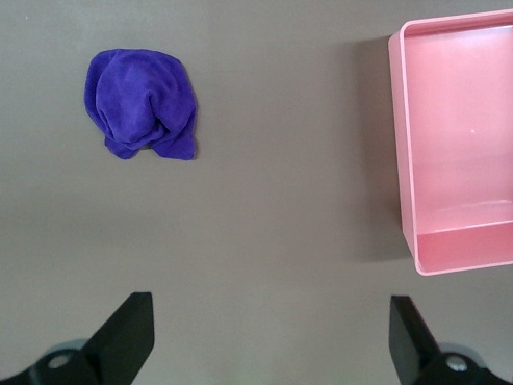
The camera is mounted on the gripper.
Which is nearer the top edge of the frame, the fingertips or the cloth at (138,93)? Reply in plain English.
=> The cloth at (138,93) is nearer the top of the frame than the fingertips.
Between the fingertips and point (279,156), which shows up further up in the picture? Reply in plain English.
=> In the picture, point (279,156) appears further up.
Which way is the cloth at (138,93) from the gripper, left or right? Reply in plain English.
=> To bring the tool in line with the cloth, nudge it left.
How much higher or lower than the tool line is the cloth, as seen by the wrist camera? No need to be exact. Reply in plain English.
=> In the wrist camera image, the vertical offset of the cloth from the gripper's pointing line is 4 inches up.
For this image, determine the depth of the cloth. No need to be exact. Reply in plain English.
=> The cloth appears at a camera distance of 20 inches.
